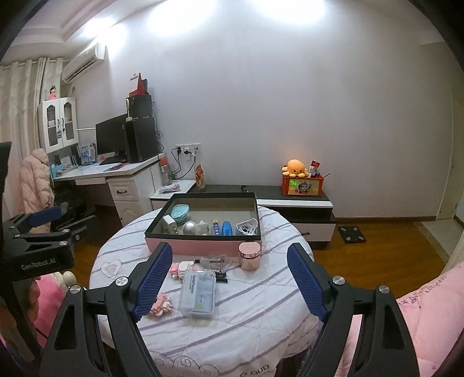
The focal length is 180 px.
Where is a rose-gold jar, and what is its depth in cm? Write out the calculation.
Location: (248, 250)
Edge pixels: (239, 256), (260, 256)
Apparent size = 260 - 239 = 21 px
Real size: about 4.2 cm
Distance from the camera = focal length * real size / apparent size = 180 * 4.2 / 21 = 36.0 cm
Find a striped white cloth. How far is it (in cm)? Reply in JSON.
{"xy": [263, 322], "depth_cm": 24.0}
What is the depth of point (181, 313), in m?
0.26
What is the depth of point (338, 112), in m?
1.22
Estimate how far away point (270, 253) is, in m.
0.40
